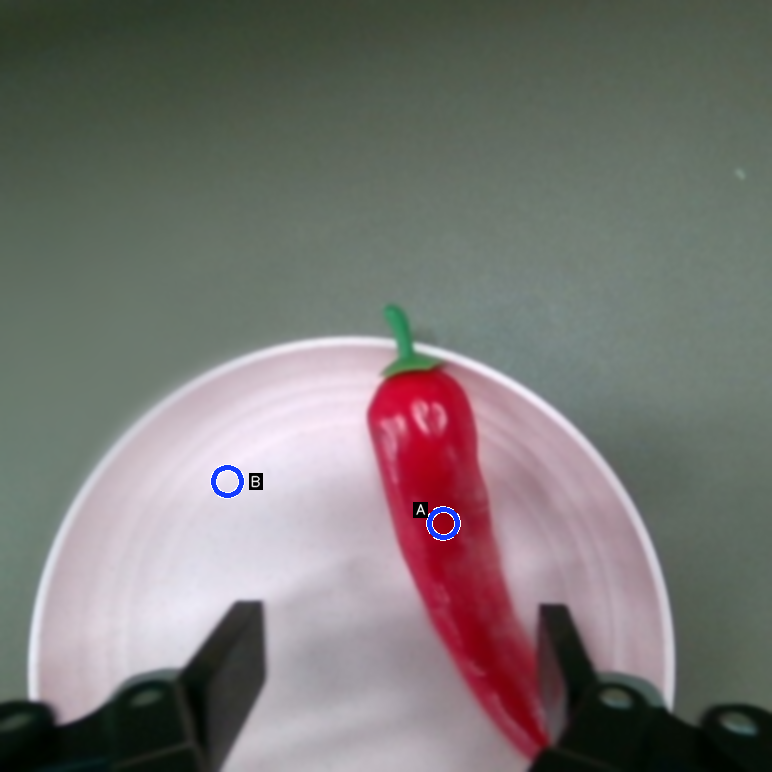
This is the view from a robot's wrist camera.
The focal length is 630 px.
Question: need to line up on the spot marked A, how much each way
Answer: Right by 1.1cm, up by 2.0cm.

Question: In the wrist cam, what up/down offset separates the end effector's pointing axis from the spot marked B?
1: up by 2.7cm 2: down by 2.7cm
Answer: 1

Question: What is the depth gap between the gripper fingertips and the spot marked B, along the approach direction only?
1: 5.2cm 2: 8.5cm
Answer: 1

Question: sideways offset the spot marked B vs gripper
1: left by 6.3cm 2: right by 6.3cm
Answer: 1

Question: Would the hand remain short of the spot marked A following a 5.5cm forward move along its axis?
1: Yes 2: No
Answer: 2

